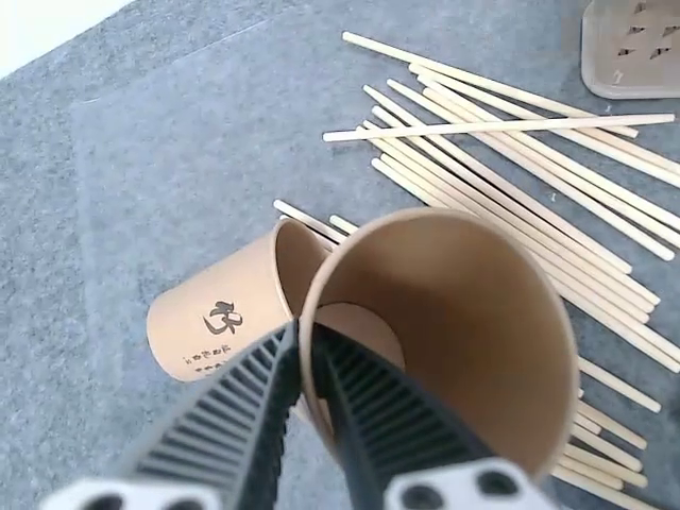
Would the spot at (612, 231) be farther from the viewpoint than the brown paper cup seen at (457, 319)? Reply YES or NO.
YES

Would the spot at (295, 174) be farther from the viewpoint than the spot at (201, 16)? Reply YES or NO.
NO

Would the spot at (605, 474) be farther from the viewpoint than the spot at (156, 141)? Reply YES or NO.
NO

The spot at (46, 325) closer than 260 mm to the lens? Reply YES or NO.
NO

